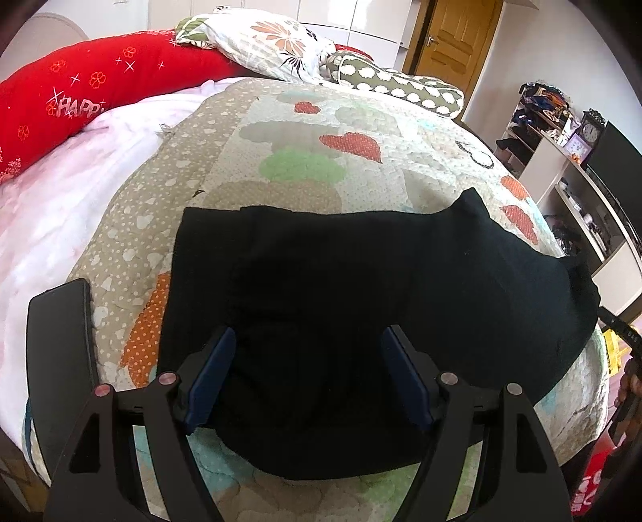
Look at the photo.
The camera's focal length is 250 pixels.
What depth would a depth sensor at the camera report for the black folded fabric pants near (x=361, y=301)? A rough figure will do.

Approximately 14 cm.

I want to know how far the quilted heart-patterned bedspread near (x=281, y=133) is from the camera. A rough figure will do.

Approximately 31 cm.

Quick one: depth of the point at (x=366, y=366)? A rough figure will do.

Approximately 12 cm.

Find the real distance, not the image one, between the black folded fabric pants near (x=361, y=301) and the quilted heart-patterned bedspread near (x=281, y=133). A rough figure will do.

Approximately 27 cm.

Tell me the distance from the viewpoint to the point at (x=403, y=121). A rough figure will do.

Approximately 41 cm.

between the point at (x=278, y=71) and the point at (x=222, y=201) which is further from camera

The point at (x=278, y=71).

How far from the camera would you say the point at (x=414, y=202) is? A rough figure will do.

Approximately 26 cm.

